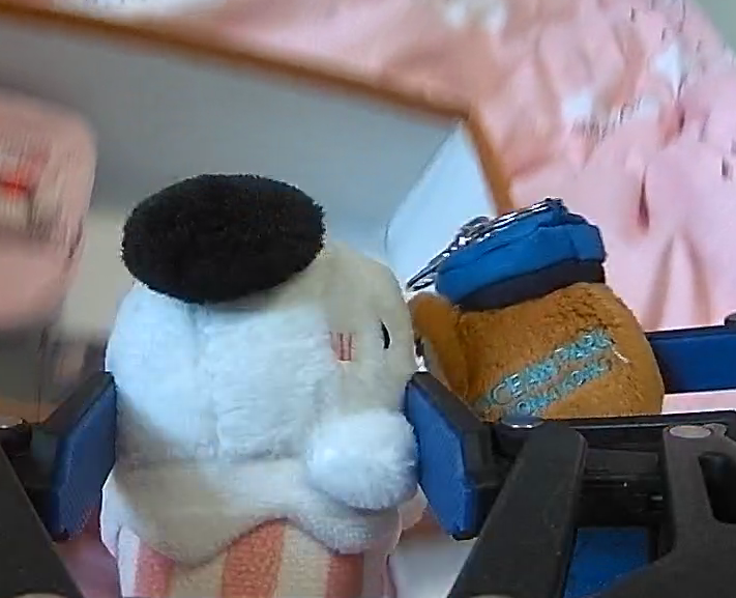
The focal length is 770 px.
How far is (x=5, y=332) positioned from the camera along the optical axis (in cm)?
30.0

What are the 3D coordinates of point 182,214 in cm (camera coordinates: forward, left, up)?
(13.4, 3.3, 1.5)

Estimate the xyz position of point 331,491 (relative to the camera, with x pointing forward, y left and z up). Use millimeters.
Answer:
(126, 5, -32)

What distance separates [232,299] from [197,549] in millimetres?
44

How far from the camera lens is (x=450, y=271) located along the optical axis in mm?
203

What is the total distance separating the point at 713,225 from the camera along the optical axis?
497mm

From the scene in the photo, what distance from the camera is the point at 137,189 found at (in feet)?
1.375

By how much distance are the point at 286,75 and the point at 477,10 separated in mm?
429

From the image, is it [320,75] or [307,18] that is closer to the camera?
[320,75]

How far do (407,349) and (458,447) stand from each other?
42mm

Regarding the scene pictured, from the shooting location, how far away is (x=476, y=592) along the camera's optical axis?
0.071 metres

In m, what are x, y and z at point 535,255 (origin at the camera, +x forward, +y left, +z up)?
(0.195, -0.043, 0.010)

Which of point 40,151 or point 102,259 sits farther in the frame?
point 102,259

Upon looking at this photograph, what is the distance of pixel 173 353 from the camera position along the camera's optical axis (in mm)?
131

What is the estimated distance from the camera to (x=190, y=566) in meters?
0.125

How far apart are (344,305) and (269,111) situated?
276 mm

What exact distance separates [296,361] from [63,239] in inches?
8.94

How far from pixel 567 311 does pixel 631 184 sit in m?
0.395

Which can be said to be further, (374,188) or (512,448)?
(374,188)

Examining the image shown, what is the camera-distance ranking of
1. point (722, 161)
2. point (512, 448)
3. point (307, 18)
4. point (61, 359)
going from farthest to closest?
point (722, 161)
point (307, 18)
point (61, 359)
point (512, 448)

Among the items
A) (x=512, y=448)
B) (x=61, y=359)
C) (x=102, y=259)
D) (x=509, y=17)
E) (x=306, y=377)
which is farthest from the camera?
(x=509, y=17)

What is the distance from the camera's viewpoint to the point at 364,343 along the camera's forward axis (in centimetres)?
14.2

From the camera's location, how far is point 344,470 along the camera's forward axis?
12.5cm
